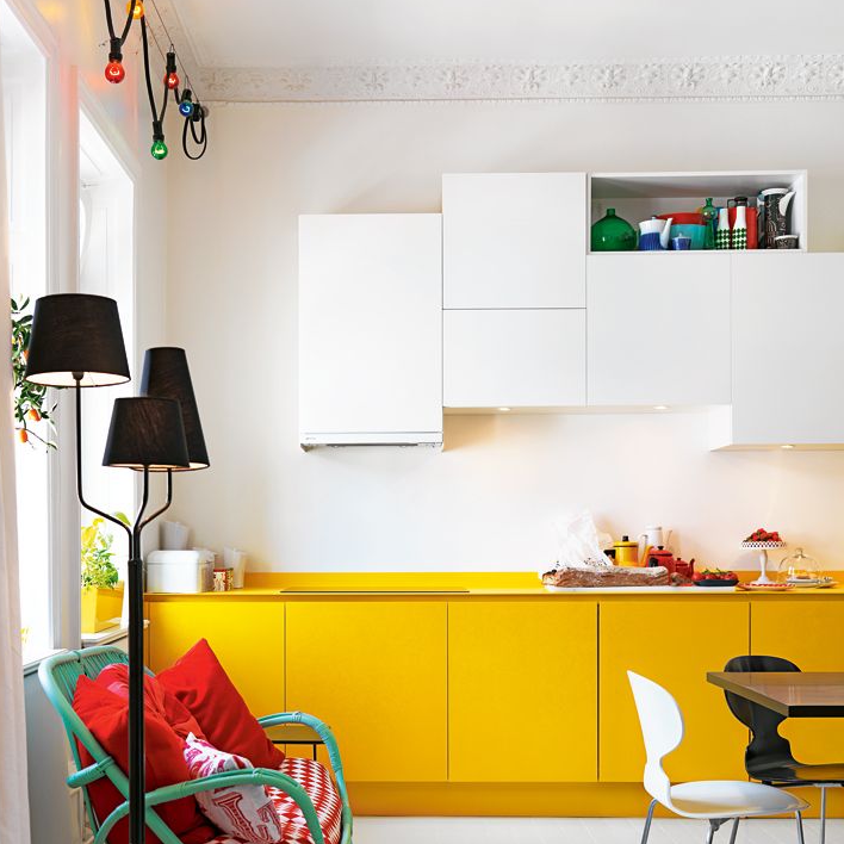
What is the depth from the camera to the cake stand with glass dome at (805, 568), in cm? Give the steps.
Edges: (784, 579), (835, 579)
Real size across the view ≈ 22.9 cm
Apparent size = 835 - 784 = 51 px
Focal length ≈ 1050 px
Depth = focal length · real size / apparent size = 1050 · 22.9 / 51 = 471.5 cm
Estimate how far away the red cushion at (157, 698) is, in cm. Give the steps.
Edges: (101, 671), (202, 733)
Real size across the view ≈ 31.0 cm
Apparent size = √((202 - 101)² + (733 - 671)²) = 119 px
Depth = focal length · real size / apparent size = 1050 · 31.0 / 119 = 273.5 cm
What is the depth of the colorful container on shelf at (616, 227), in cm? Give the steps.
Edges: (590, 232), (637, 232)
Real size across the view ≈ 20.7 cm
Apparent size = 637 - 590 = 47 px
Depth = focal length · real size / apparent size = 1050 · 20.7 / 47 = 462.4 cm
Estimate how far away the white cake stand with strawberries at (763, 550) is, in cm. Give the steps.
Edges: (763, 528), (763, 587)
Real size across the view ≈ 26.4 cm
Apparent size = 587 - 528 = 59 px
Depth = focal length · real size / apparent size = 1050 · 26.4 / 59 = 469.8 cm
